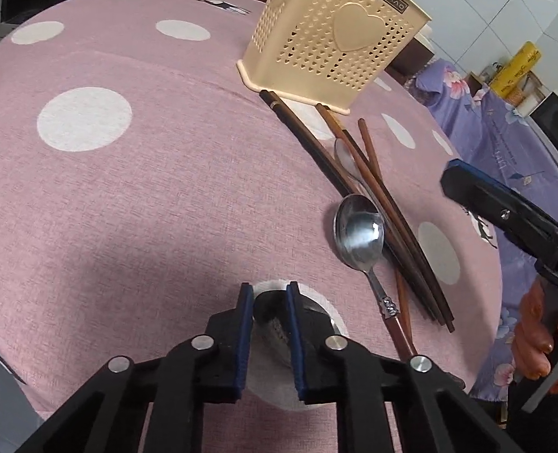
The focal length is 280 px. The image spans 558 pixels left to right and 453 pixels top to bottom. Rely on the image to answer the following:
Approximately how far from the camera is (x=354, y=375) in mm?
64

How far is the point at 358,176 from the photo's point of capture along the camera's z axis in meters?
0.229

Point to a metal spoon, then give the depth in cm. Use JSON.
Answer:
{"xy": [270, 308], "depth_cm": 13.2}

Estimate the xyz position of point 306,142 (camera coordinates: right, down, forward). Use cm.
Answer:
(2.3, -6.8, 21.6)

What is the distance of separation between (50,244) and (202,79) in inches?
7.18

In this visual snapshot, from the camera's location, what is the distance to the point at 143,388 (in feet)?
0.204

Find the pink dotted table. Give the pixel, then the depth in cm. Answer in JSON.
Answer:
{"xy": [135, 198], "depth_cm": 12.9}

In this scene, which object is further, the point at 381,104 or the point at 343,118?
the point at 381,104

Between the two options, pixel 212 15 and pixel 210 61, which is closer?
pixel 210 61

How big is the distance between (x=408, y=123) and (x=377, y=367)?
0.439 meters

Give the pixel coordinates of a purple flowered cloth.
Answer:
(516, 131)

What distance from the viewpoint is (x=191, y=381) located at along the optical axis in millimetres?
61

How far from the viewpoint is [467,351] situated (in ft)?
0.613

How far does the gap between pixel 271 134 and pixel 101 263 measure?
15.5cm

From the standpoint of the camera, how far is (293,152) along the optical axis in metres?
0.208

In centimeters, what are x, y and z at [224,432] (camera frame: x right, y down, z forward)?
(-2.2, 8.7, 9.1)

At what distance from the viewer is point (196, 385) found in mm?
62

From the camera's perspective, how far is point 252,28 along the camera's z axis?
13.55 inches

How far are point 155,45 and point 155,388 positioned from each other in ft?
0.946
